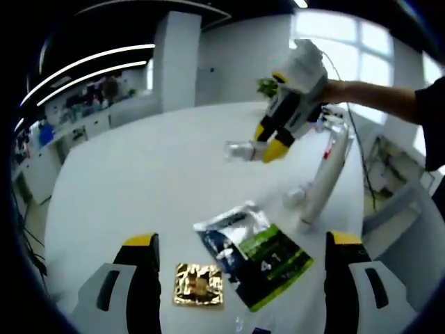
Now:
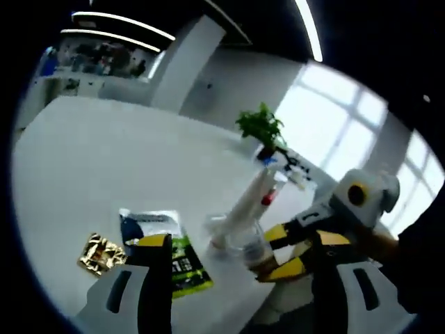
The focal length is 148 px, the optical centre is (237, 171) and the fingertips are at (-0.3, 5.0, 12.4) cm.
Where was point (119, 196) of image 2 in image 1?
[183, 213]
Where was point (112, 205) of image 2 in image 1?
[182, 225]
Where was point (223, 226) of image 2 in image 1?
[305, 198]
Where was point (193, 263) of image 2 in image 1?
[290, 247]
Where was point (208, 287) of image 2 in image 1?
[309, 265]
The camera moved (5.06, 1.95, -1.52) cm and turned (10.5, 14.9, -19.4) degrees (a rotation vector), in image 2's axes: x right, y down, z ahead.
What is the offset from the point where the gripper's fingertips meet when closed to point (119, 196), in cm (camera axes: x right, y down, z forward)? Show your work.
In image 1: (183, 213)
Lens distortion: too large to triangulate
Depth by eye ≈ 20.9 cm
Right of the camera ≈ -21.8 cm
Down from the camera ≈ 4.6 cm
From the fingertips = (right, down, depth) − fingertips = (-21.8, 4.6, 20.9) − (-0.3, 5.0, 12.4) = (-21.5, -0.4, 8.5) cm
Between the fingers? no
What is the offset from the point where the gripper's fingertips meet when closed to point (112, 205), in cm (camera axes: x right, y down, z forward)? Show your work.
In image 1: (182, 225)
Lens distortion: too large to triangulate
Depth by eye ≈ 18.4 cm
Right of the camera ≈ -21.5 cm
Down from the camera ≈ 5.9 cm
From the fingertips = (right, down, depth) − fingertips = (-21.5, 5.9, 18.4) − (-0.3, 5.0, 12.4) = (-21.2, 0.9, 6.0) cm
Between the fingers? no
